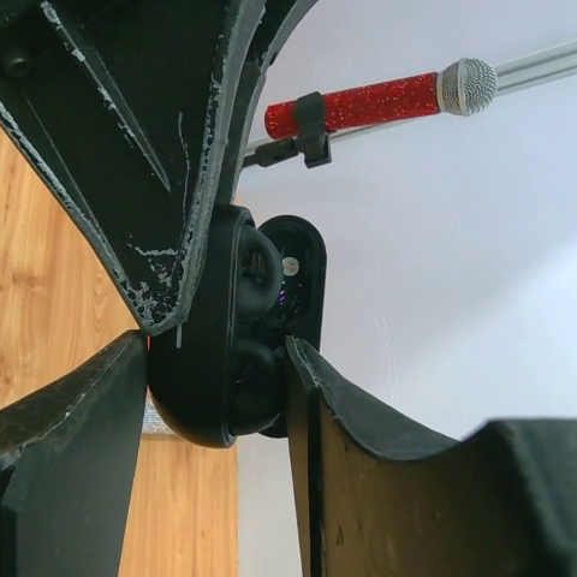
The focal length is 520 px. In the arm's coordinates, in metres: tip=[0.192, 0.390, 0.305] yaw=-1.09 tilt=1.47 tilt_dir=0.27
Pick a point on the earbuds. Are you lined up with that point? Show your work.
Earbuds: pixel (260, 271)
Going straight down, the gripper lands at: (213, 347)
Offset right in the picture ≈ -0.012 m, ignoring height (the point only appears right of the landing spot because of the viewpoint)
Offset up in the picture ≈ 0.015 m
Picture right, in the arm's axes = (cos(yaw), sin(yaw)) = (cos(-1.09), sin(-1.09)) = (0.462, -0.887)
Picture up, in the arm's axes = (-sin(yaw), cos(yaw)) = (0.887, 0.462)
Move = offset right · picture right + offset up · picture up = -0.012 · (0.462, -0.887) + 0.015 · (0.887, 0.462) = (0.008, 0.018) m
Goal = tip + move = (0.192, 0.390) + (0.008, 0.018) = (0.200, 0.408) m
Distance to move = √(0.008² + 0.018²) = 0.01970 m
Lined up (within 0.02 m)? 0.01970 < 0.02, so yes
